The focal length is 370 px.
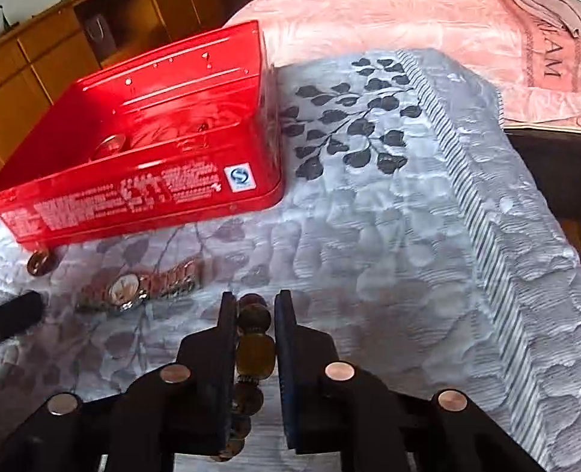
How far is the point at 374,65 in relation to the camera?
1.197 feet

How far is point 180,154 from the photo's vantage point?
0.214m

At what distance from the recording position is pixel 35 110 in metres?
1.337

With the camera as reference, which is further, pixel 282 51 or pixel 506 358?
pixel 282 51

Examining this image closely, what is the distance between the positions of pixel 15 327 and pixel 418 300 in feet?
0.678

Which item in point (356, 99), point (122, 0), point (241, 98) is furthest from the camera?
point (122, 0)

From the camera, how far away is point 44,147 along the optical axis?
1.046 feet

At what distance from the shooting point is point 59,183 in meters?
0.222

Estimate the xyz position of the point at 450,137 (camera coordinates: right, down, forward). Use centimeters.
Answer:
(12.6, -7.4, 26.0)

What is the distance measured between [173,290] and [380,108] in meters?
0.225

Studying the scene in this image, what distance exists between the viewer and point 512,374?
5.63 inches

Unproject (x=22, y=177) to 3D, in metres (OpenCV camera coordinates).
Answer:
(-0.256, -0.052, 0.283)

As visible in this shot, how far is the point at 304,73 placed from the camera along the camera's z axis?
379mm

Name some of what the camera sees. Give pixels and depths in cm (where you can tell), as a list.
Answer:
- box (147, 171): 22.2 cm
- wooden bead bracelet (255, 354)

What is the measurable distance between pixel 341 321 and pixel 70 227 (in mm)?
217

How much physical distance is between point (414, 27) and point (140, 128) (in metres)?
0.553

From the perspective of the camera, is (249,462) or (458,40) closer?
(249,462)

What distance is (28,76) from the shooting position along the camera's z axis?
1.257 meters
